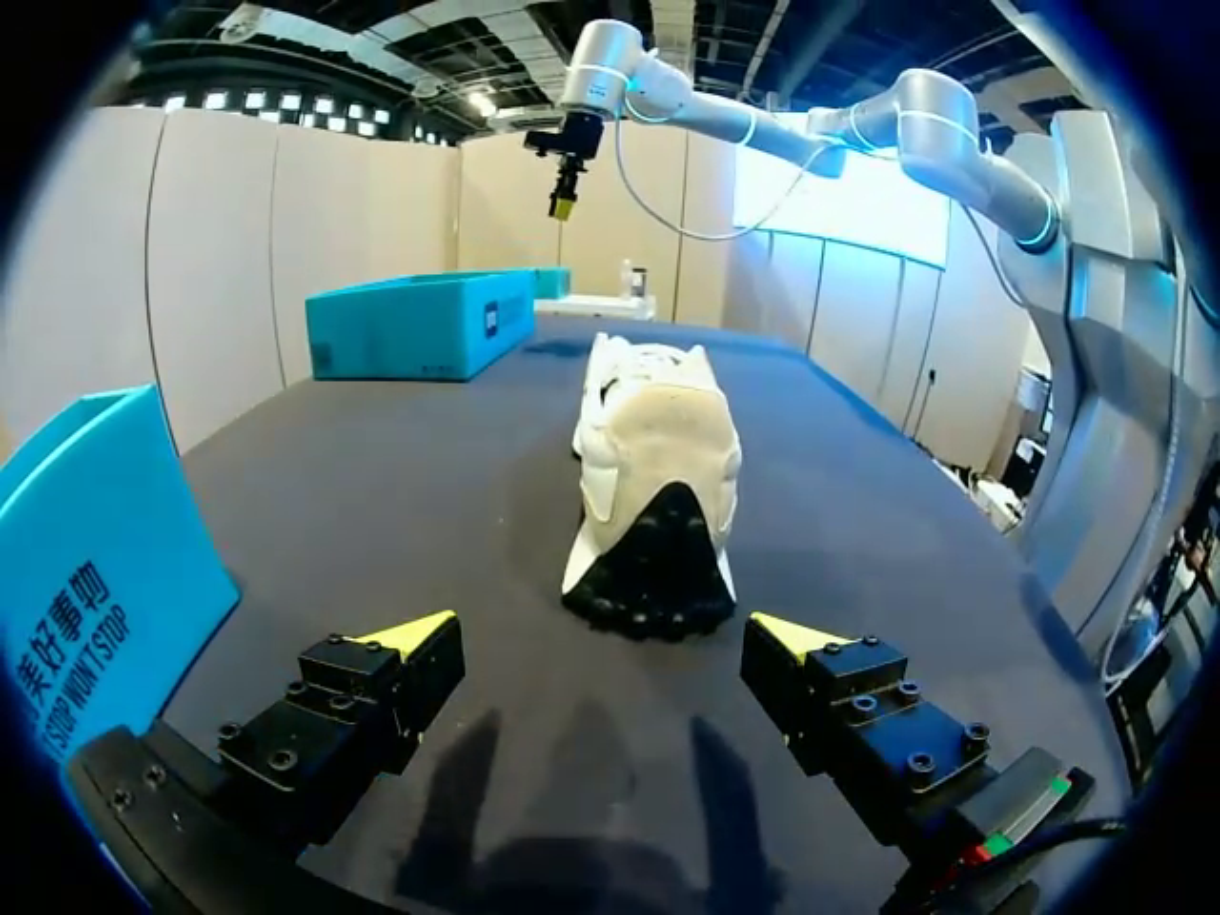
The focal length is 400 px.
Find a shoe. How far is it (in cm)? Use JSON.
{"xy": [658, 448], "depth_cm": 15.9}
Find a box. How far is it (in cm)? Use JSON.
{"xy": [443, 325], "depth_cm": 48.3}
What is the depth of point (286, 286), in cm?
148.9
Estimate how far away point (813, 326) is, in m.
1.987
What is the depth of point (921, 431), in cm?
201.8
